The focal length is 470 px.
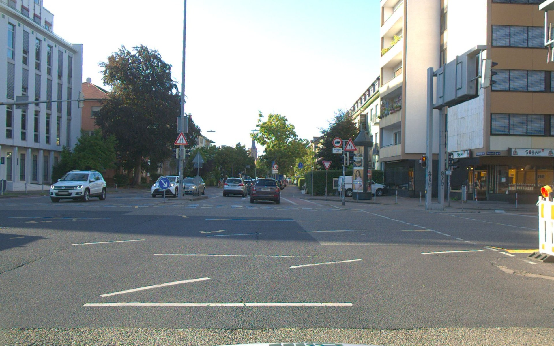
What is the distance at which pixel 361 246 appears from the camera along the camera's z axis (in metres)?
9.50

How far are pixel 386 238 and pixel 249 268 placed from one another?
4.80m

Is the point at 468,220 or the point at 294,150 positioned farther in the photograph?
the point at 294,150

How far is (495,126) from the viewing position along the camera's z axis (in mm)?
31106

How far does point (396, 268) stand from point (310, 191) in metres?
40.7

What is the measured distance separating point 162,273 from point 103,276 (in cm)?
80

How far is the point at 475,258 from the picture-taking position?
837 cm

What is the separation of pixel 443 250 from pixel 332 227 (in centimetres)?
428

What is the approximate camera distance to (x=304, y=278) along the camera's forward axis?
21.7 ft

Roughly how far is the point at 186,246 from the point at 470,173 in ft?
116

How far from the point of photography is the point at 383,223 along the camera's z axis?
15016mm

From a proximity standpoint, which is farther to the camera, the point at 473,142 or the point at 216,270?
the point at 473,142

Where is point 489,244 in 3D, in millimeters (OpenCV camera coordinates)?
(4555, 1541, 10207)

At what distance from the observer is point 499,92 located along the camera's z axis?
31097mm

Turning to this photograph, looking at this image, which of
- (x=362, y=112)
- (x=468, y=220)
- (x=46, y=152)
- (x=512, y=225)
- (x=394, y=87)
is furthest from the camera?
(x=362, y=112)

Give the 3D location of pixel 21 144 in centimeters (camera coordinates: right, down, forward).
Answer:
(-2563, -239, 4599)

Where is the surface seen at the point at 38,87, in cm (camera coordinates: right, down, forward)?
(-2561, -834, 4904)

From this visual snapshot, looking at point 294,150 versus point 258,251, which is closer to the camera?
point 258,251

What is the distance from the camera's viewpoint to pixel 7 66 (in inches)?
1714

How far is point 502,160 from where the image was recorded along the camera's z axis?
32.0m

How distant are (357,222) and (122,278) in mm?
9890

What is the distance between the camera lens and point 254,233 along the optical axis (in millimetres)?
11584

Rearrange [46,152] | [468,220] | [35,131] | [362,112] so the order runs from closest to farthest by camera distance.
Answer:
1. [468,220]
2. [35,131]
3. [46,152]
4. [362,112]
